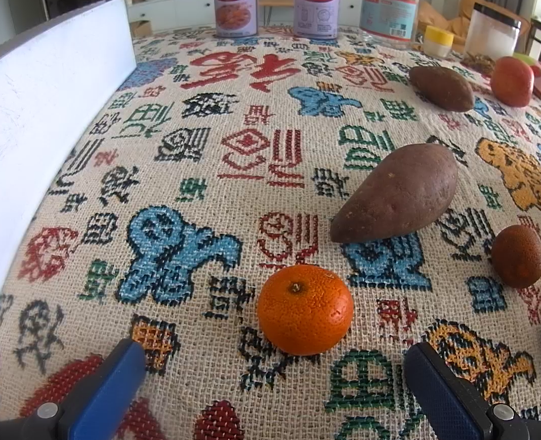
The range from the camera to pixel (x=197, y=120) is 224 mm.
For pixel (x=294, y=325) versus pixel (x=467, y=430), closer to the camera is pixel (x=467, y=430).
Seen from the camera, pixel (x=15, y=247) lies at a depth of 141 mm.
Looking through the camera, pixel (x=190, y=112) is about 234 mm away.
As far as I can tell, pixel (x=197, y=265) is 136 mm from the camera.
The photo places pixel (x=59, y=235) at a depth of 150 mm.
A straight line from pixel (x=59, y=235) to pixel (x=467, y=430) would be 203 mm long.
